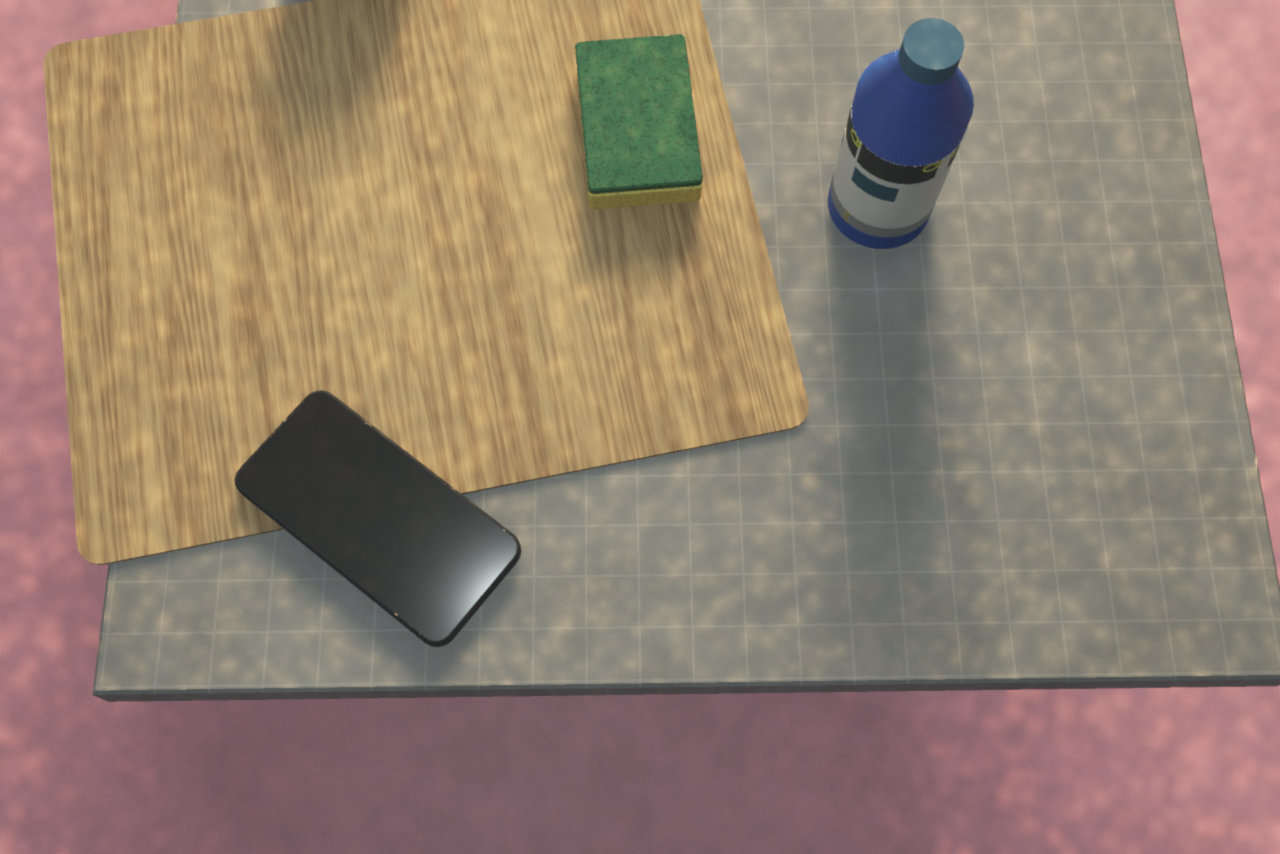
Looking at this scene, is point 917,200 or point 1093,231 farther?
point 1093,231

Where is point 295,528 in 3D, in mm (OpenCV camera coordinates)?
(-185, 54, 730)

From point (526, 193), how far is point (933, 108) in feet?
0.82

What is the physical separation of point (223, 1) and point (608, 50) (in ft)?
0.83

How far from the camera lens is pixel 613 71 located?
31.92 inches

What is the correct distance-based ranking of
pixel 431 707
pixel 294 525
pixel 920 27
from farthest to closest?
pixel 431 707
pixel 294 525
pixel 920 27

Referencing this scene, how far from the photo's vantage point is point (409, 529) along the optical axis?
0.73 meters

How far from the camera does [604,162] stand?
2.590 ft

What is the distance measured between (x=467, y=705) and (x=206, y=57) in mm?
729

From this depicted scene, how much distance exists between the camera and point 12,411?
146.2 cm

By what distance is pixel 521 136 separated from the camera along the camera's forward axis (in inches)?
32.44

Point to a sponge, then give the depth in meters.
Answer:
[638,122], 0.799 meters

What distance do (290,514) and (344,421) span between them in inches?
2.33

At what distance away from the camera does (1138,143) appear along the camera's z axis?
0.83 m

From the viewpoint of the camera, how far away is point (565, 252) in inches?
31.38

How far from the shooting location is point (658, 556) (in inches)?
29.01

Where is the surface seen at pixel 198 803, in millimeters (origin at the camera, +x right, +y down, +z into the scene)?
(-430, 366, 1323)
